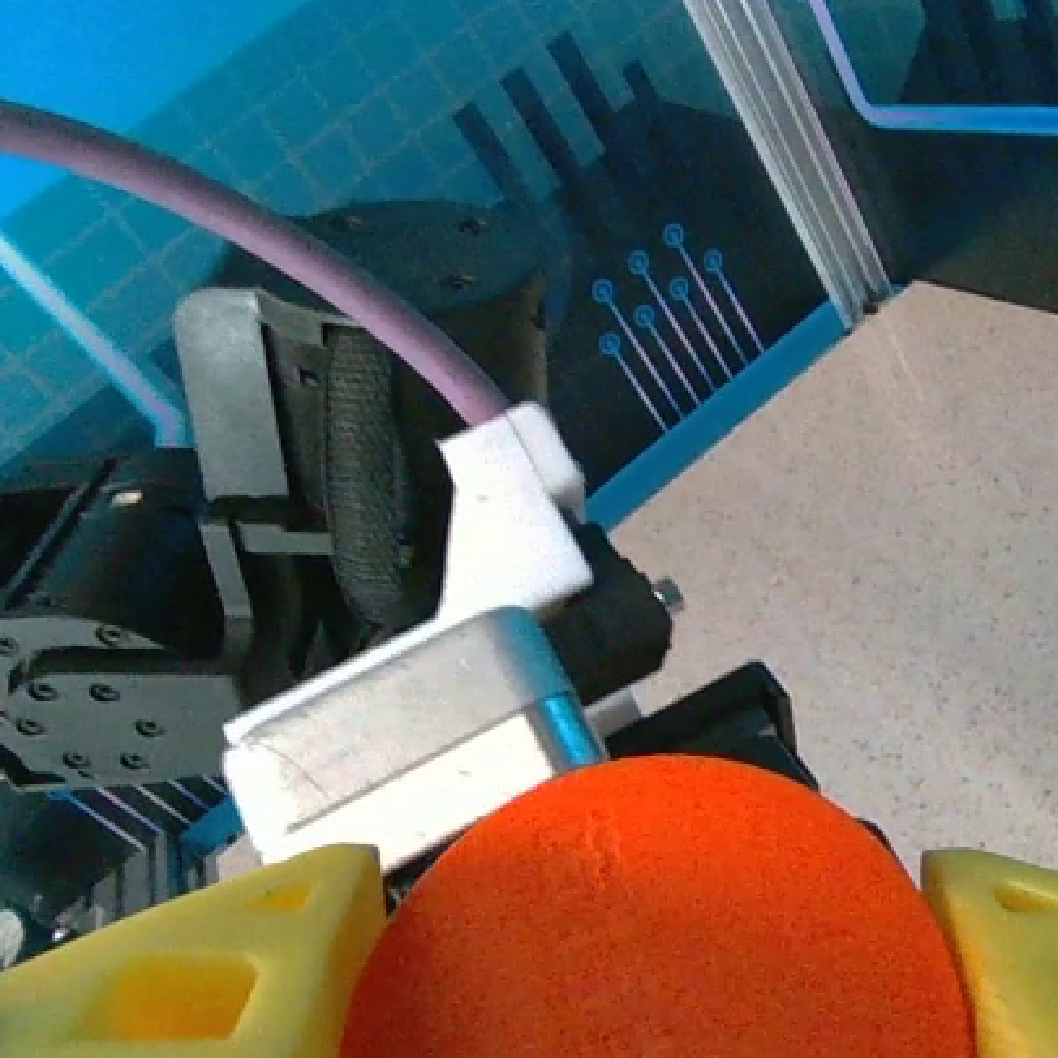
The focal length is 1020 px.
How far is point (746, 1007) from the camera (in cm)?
7.5
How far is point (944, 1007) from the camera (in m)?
0.073
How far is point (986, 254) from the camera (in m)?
0.732
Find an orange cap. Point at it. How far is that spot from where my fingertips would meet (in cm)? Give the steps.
Where the fingertips would meet: at (660, 902), depth ~ 9.3 cm
Orange cap: at (673, 944), depth ~ 7.8 cm
Ahead = object depth - fingertip depth = 7.8 - 9.3 = -1.5 cm
Right of the fingertips ~ 0.1 cm
Down from the fingertips ~ -0.2 cm
Distance = sqrt(ahead**2 + right**2 + down**2) = sqrt((-1.5)**2 + 0.1**2 + (-0.2)**2) = 1.5 cm
